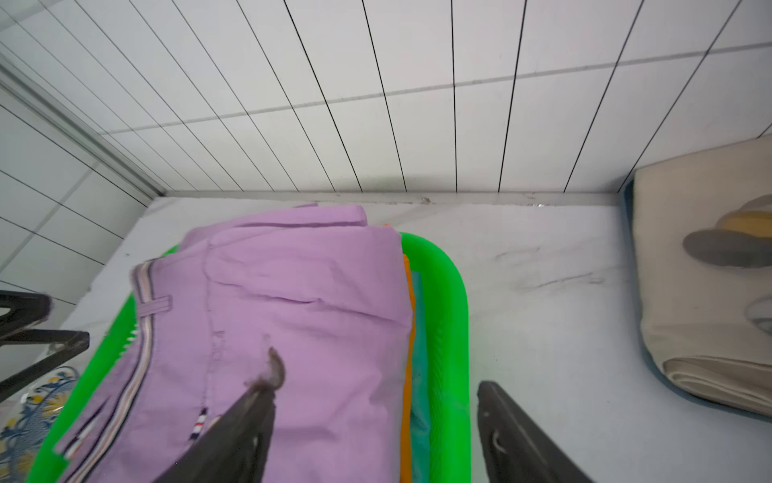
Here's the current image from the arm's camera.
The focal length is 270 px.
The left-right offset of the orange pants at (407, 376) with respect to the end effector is 2.0 centimeters to the right.
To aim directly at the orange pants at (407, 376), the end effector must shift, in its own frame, down.
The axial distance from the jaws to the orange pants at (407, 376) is 7.4 centimeters.
